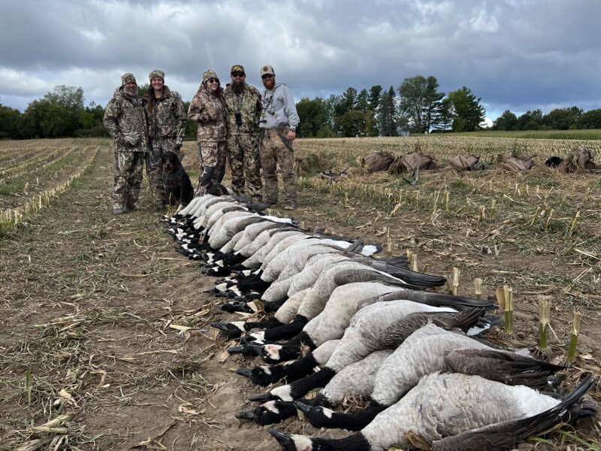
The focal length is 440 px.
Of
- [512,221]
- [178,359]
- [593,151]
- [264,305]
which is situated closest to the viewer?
[178,359]

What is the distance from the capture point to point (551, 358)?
8.75ft

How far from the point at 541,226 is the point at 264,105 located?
5.09 meters

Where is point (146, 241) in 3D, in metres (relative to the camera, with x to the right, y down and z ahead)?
(-2.25, 0.24, 6.47)

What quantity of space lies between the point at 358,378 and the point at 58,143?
53.2m

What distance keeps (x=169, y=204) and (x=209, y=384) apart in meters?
6.62

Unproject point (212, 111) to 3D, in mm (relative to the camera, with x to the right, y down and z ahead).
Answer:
(-1639, -2114, 8250)

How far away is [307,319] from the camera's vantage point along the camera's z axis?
3195mm

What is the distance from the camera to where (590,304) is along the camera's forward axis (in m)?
3.65

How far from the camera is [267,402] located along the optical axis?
8.09ft

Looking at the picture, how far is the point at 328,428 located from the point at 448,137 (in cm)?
3921

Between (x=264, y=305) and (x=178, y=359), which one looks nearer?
(x=178, y=359)

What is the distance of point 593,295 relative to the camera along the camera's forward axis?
3.80m

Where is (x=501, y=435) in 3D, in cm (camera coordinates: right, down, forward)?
(81, 85, 179)

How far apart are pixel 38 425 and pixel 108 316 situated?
4.92ft

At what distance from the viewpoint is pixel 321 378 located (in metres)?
2.50

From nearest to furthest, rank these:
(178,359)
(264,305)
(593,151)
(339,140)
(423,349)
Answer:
(423,349) → (178,359) → (264,305) → (593,151) → (339,140)

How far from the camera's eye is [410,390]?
210cm

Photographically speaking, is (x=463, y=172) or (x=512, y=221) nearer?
(x=512, y=221)

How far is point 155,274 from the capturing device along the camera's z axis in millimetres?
5043

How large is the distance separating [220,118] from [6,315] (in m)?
5.36

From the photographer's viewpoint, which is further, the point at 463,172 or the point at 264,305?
the point at 463,172

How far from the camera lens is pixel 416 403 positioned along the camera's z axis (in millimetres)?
1972
